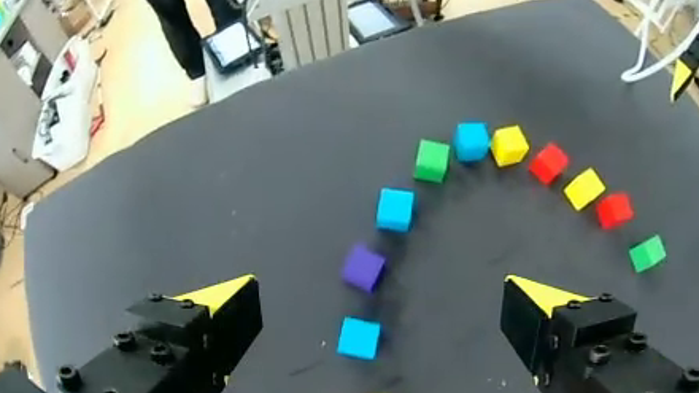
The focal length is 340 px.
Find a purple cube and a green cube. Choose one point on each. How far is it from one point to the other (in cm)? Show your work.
Purple cube: pixel (363, 266), depth ≈ 27.5 cm
Green cube: pixel (434, 155), depth ≈ 33.4 cm
Difference across the image ≈ 11.7 cm
Depth difference = 33.4 − 27.5 = 5.9 cm
Distance = √(difference across the image² + depth difference²) = √(11.7² + 5.9²) = 13.1 cm
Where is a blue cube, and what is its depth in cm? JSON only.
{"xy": [359, 334], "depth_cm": 24.6}
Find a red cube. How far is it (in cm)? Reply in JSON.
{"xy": [550, 163], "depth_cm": 33.7}
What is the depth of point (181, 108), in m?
1.333
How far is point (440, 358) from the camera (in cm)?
26.4
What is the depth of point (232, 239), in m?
0.309
